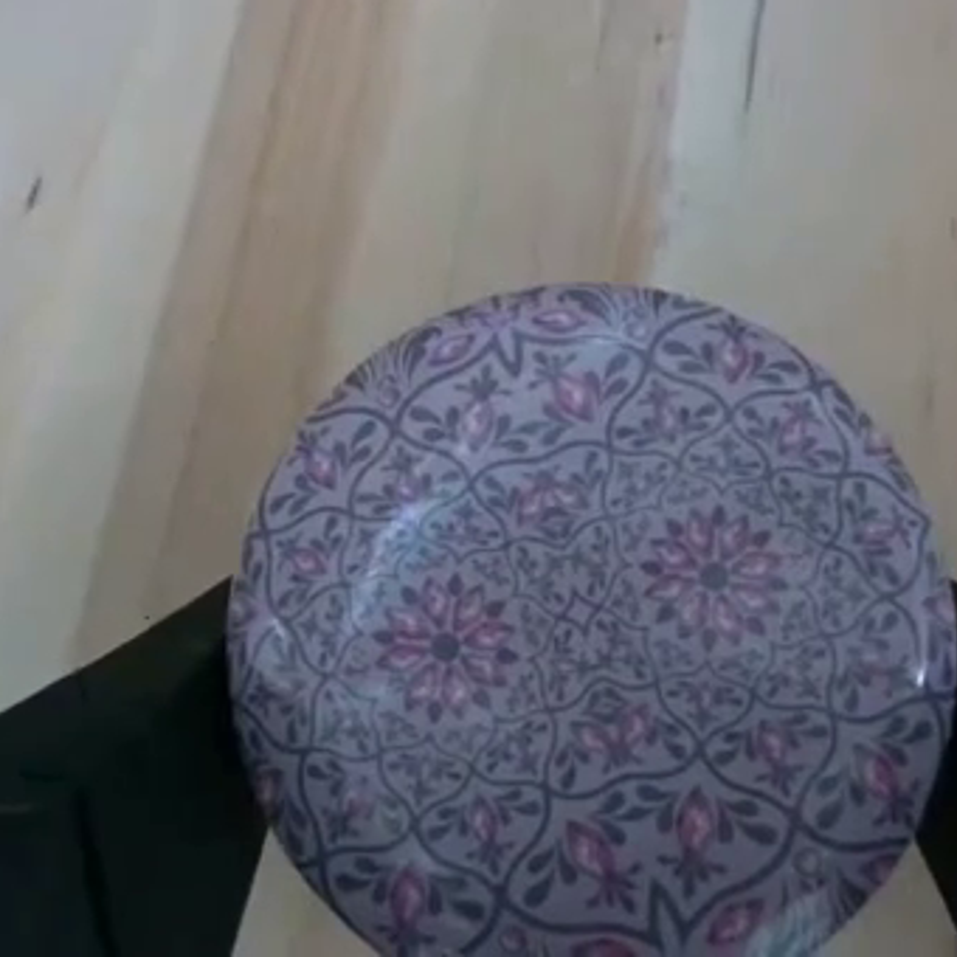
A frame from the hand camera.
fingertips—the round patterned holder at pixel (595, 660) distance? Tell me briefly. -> The distance separating the round patterned holder at pixel (595, 660) from the fingertips is 3.5cm.
